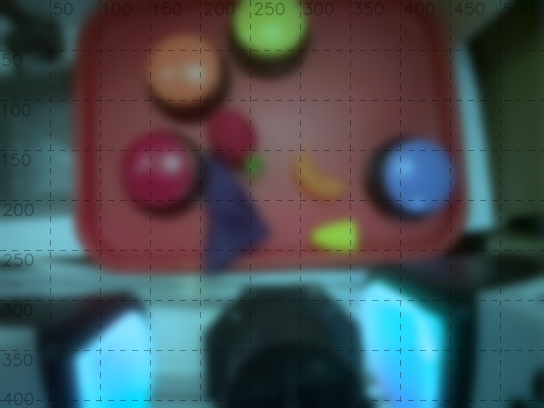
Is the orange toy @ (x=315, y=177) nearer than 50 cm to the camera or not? yes
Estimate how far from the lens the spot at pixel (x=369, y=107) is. approximately 29.5 cm
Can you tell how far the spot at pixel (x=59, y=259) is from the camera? approximately 29.1 cm
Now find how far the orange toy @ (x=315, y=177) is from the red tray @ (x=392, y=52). approximately 16.9 cm
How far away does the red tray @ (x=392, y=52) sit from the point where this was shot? approximately 29.8 cm
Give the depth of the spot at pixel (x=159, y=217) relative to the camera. approximately 29.3 cm
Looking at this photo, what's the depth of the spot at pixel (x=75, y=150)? approximately 28.2 cm
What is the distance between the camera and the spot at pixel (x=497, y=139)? approximately 29.5 cm
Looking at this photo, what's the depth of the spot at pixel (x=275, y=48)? approximately 26.7 cm
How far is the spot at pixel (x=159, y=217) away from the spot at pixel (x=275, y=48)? approximately 20.6 cm
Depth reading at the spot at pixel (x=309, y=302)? approximately 27.1 cm
